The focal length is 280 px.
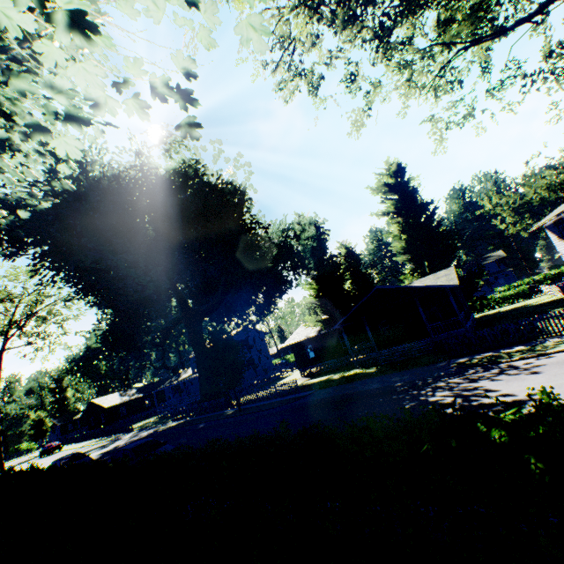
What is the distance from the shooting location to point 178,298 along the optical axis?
2958 cm

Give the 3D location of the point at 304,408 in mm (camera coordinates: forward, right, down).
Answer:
(18000, 1434, 8072)

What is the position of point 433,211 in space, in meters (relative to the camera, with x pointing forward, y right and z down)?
(39.06, 20.94, -9.83)

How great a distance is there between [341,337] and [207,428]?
18.2 meters

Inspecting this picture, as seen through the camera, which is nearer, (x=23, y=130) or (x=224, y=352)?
(x=23, y=130)

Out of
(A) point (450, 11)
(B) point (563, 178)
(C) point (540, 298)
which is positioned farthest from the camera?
(B) point (563, 178)

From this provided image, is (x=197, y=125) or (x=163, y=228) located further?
(x=163, y=228)

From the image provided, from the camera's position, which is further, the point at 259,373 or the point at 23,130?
the point at 259,373

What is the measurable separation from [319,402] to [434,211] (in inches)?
1315

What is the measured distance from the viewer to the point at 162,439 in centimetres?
2450

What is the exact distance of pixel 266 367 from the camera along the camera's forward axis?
51.5 m

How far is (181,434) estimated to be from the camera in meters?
23.9

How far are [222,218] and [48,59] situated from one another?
953 inches

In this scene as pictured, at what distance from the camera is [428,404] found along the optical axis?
37.0 ft

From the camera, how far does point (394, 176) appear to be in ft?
132

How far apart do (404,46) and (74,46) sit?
9.76 metres

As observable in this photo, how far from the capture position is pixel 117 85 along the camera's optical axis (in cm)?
402

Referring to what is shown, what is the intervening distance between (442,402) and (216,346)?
60.2 feet

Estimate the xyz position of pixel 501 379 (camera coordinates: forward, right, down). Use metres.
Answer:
(11.43, 8.91, 3.95)

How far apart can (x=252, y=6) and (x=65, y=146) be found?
10.8 feet

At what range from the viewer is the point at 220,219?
27094mm

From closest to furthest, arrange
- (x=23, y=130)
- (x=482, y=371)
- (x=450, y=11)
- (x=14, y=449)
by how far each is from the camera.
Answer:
1. (x=23, y=130)
2. (x=450, y=11)
3. (x=482, y=371)
4. (x=14, y=449)

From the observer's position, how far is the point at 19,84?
3.60 meters
